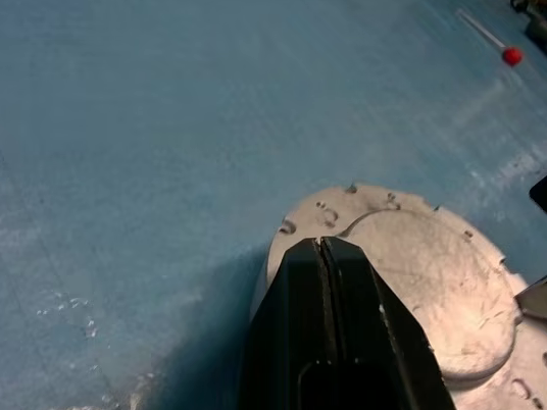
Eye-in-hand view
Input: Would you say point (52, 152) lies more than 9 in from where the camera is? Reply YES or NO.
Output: NO
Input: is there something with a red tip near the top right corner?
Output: yes, a thin light-coloured rod with a round red end is up there.
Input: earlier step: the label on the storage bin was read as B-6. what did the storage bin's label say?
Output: the storage bin's label said B-6.
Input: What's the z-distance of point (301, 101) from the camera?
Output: 9.3 in
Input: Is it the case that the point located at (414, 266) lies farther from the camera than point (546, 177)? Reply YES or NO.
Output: NO
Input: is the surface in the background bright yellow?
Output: no, it's blue
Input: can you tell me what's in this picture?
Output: a black gripper reaches over a round, scuffed metal part with small holes around its rim, sitting on a worn blue surface.
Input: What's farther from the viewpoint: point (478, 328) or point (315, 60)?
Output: point (315, 60)
